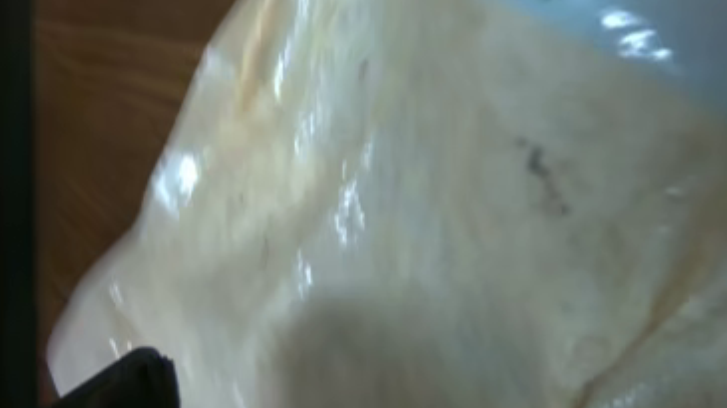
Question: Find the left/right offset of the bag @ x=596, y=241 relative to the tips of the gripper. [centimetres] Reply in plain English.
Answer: 2.8 cm to the right or so.

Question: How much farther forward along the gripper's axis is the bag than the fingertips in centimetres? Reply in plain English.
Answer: Estimated 2.0 cm.

